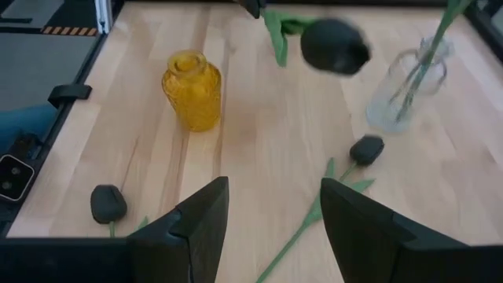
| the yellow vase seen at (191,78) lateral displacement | Left: 8.1 cm |
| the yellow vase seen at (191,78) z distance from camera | 29.0 cm |
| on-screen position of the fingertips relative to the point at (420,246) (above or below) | Above |
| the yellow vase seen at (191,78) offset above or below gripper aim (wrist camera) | Up: 2.3 cm |
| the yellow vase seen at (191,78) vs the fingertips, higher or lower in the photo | Higher |
